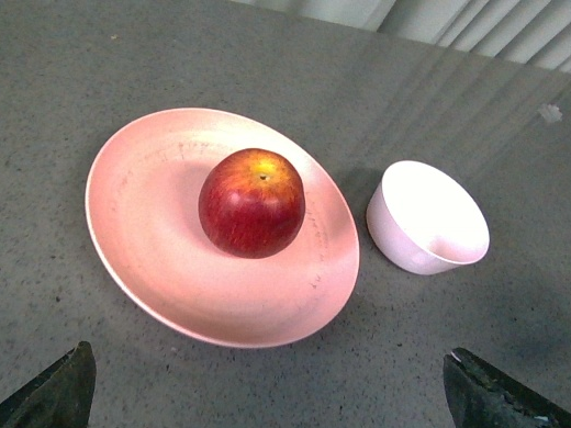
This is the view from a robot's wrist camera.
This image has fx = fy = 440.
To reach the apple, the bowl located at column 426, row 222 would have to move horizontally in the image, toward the left.
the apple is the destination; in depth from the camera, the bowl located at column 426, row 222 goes closer
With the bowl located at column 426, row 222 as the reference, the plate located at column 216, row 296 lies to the left in the picture.
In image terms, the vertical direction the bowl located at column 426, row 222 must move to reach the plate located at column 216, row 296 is down.
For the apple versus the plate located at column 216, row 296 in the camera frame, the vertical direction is up.
